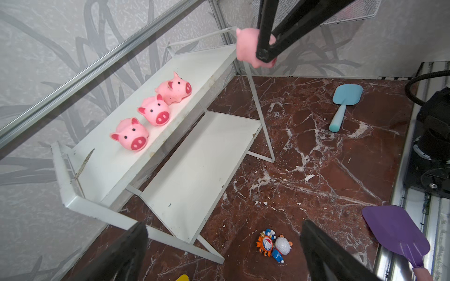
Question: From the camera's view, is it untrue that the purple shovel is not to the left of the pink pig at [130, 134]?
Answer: No

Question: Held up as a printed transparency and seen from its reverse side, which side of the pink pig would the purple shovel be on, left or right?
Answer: Left

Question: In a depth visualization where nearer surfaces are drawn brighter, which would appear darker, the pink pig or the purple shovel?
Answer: The purple shovel

